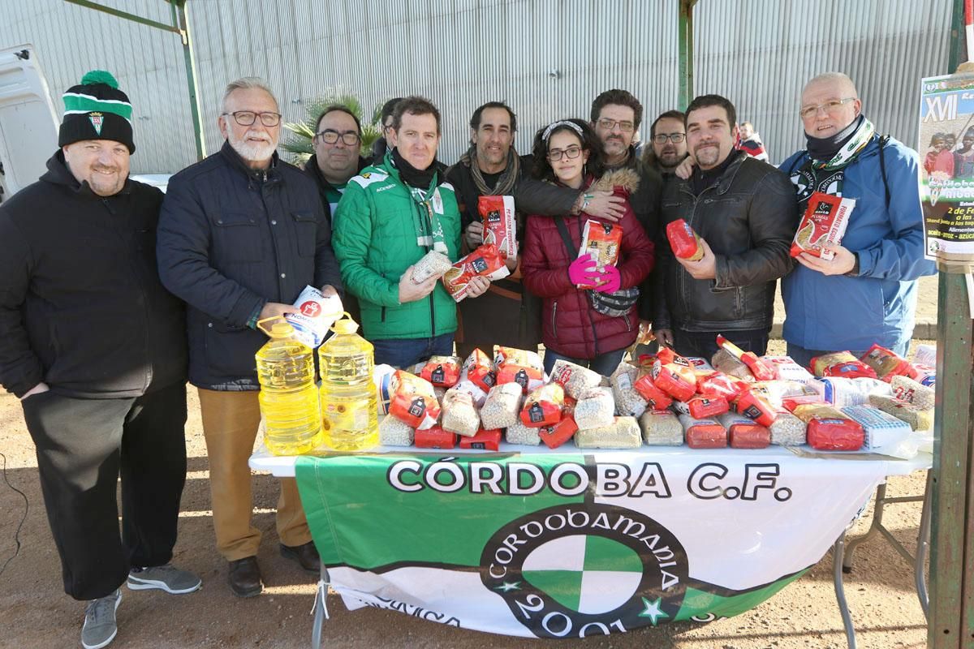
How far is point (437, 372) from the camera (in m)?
2.535
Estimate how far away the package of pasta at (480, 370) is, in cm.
251.8
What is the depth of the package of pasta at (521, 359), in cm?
259.0
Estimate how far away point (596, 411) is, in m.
2.197
